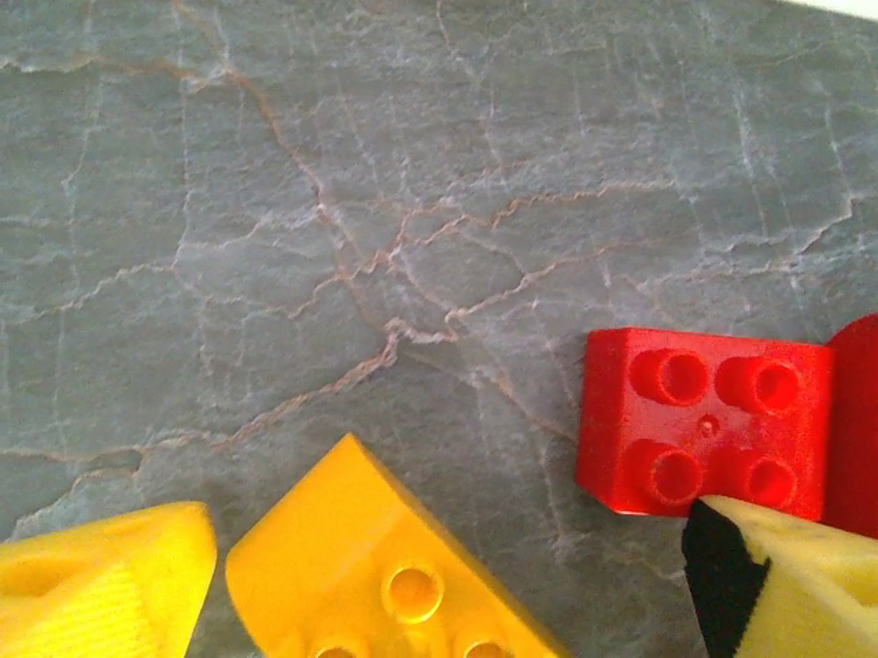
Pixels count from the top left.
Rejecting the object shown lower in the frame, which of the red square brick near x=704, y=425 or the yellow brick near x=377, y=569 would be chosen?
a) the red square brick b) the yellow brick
a
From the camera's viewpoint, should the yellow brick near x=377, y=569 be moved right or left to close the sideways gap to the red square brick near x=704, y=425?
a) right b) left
a
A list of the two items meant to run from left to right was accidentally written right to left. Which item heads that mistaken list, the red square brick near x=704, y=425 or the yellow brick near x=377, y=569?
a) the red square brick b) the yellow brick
a
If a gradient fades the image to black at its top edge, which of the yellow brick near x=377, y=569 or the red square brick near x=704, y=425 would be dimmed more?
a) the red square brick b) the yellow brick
a
